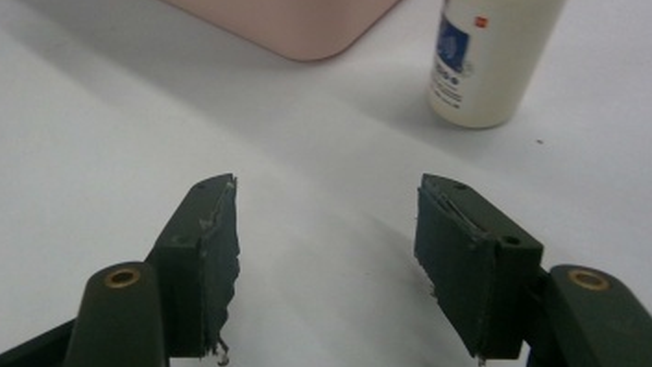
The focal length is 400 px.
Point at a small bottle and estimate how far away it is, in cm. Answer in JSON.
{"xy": [494, 39], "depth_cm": 11.0}
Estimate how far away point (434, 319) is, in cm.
10.7
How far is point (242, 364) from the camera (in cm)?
10.9
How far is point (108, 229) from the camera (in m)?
0.139
